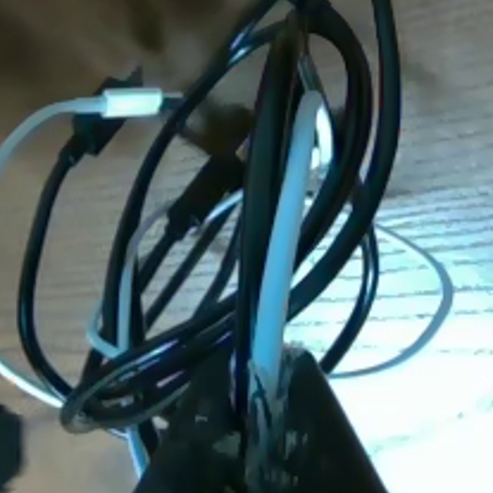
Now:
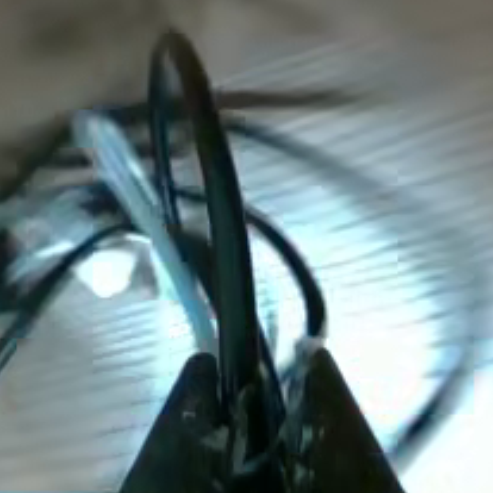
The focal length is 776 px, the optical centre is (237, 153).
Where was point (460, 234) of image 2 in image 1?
out of view
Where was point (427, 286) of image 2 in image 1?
out of view
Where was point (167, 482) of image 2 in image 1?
on the gripper
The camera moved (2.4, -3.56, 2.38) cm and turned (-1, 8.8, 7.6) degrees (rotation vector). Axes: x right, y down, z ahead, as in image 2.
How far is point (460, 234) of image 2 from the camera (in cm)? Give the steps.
Match in image 1: out of view, so can't triangulate
Estimated depth ≈ 22.8 cm
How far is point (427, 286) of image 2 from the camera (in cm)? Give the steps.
Match in image 1: out of view, so can't triangulate
Estimated depth ≈ 23.4 cm
